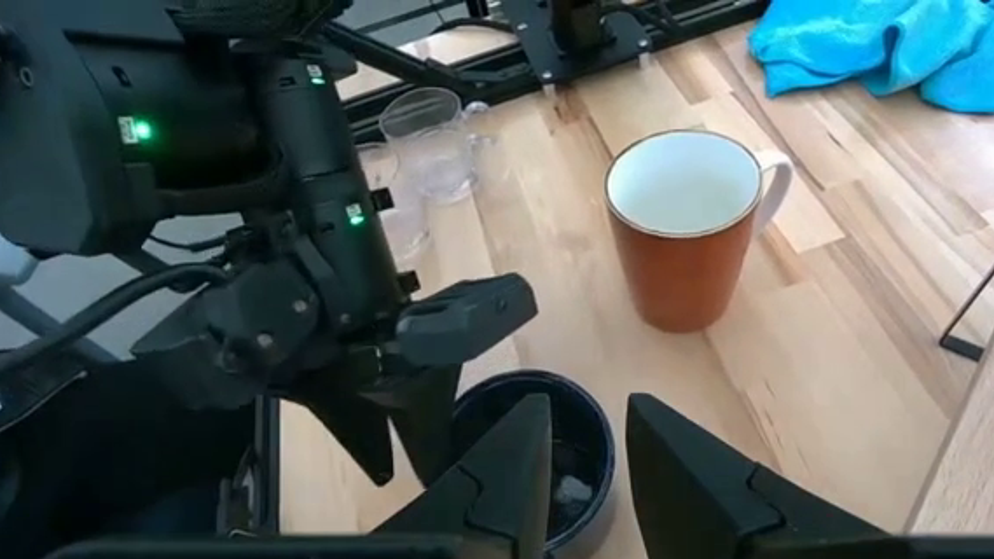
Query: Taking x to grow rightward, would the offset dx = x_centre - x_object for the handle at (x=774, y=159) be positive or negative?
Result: negative
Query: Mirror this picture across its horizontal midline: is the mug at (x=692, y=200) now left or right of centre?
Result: right
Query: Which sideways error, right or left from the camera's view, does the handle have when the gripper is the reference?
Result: right
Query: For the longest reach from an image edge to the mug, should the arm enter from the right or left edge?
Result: left
